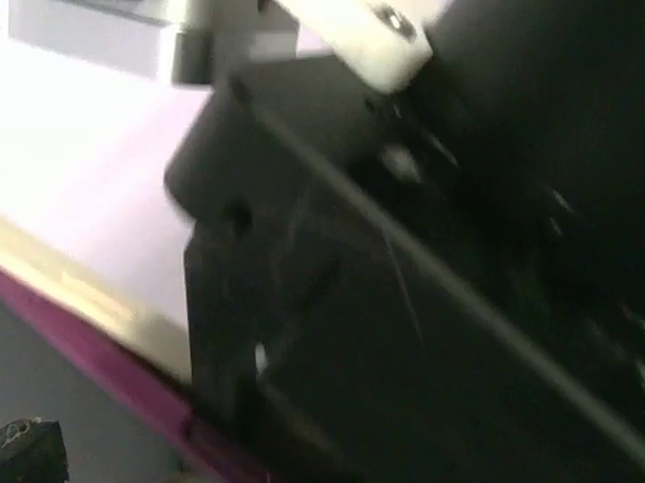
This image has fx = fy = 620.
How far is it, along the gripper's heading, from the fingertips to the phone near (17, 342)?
Approximately 0.028 m
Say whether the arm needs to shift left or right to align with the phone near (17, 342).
Left
